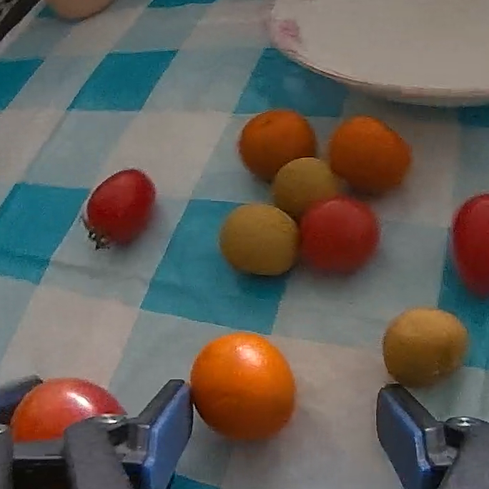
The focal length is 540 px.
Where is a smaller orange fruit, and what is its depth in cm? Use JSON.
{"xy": [369, 154], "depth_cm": 19.8}
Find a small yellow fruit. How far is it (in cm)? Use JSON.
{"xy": [424, 341], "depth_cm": 15.6}
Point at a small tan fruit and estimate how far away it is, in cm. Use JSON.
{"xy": [305, 183], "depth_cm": 20.1}
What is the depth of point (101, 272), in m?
0.22
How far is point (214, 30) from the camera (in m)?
0.31
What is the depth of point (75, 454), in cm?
8.2
